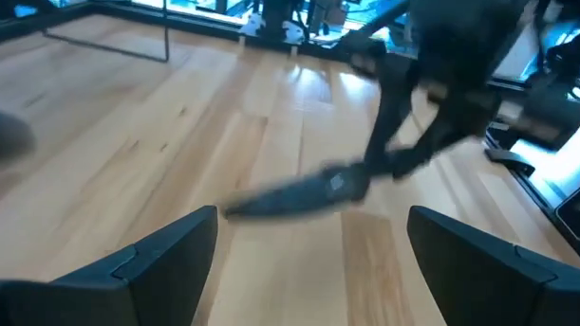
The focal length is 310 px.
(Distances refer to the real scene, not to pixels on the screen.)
**Question:** Please estimate how far pixel (x=304, y=152) lies from pixel (x=51, y=119). No need to be exact.
**Answer:** Close to 0.27 meters.

**Question:** Which lies at the greater depth: pixel (x=82, y=80) or pixel (x=63, y=177)?
**Answer:** Looks like pixel (x=82, y=80).

**Question:** Which is the closer of the two, pixel (x=196, y=226) or pixel (x=19, y=206)?
**Answer:** That would be pixel (x=196, y=226).

**Question:** Estimate the distance between the camera and pixel (x=51, y=119). No need to be exact.
**Answer:** The depth is 0.32 meters.

**Question:** Checking: how far is pixel (x=304, y=152) from my camera right now? No need to be exact.
**Answer:** 0.35 meters.

